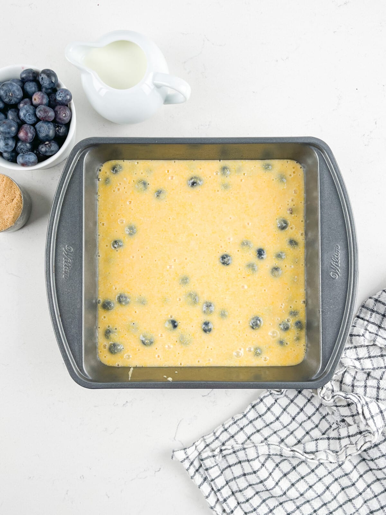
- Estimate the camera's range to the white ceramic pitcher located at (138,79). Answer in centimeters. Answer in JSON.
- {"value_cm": 57.9}
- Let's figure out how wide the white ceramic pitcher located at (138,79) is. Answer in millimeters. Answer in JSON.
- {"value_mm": 76}
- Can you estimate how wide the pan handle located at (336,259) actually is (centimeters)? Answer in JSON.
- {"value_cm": 3.1}
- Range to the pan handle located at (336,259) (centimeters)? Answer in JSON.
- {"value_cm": 58.9}
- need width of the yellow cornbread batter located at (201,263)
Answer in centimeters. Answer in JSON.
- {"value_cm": 19.0}
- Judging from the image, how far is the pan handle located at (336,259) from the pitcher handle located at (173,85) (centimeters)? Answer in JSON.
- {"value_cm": 20.4}
